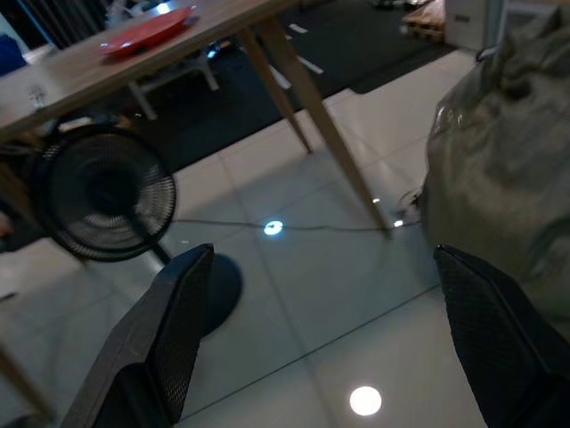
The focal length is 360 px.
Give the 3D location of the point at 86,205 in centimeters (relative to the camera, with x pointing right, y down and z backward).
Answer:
(-47.9, -0.9, -86.8)

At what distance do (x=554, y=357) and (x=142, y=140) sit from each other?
92.2cm

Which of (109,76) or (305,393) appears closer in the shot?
(109,76)

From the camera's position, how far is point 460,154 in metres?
0.664

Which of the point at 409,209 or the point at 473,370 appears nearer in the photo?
the point at 473,370

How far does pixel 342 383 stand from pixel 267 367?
0.198 meters

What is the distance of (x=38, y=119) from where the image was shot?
58.5 centimetres

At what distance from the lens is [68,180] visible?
833 millimetres

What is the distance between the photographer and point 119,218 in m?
0.894

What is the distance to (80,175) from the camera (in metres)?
0.845

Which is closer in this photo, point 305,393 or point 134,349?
point 134,349

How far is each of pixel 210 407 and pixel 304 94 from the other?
79.0 cm

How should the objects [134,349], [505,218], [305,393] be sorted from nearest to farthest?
1. [134,349]
2. [505,218]
3. [305,393]

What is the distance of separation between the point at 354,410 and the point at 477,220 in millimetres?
496

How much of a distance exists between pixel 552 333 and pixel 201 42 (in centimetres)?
66.1

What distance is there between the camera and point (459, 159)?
662 millimetres

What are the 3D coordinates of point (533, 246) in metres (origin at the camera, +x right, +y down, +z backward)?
(0.355, 0.053, -0.520)

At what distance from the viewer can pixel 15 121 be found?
0.583 meters

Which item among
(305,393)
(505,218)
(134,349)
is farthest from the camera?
(305,393)

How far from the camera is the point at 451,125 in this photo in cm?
71.1

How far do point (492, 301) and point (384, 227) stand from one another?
101.1 centimetres

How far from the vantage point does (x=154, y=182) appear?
2.935 feet

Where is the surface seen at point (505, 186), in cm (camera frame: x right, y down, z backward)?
(34.8, -3.6, -57.4)
